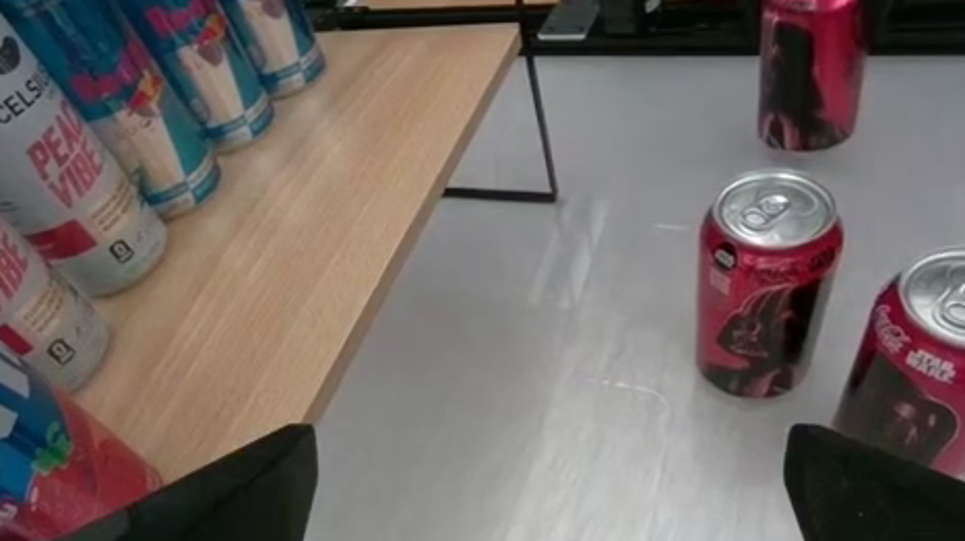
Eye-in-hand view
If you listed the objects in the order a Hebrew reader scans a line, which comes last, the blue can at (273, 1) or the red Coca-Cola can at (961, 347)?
The blue can
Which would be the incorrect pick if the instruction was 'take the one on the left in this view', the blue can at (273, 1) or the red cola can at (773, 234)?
The red cola can
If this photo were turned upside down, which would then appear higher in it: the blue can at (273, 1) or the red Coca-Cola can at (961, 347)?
The red Coca-Cola can
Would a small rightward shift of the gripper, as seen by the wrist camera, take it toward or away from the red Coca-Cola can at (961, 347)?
Toward
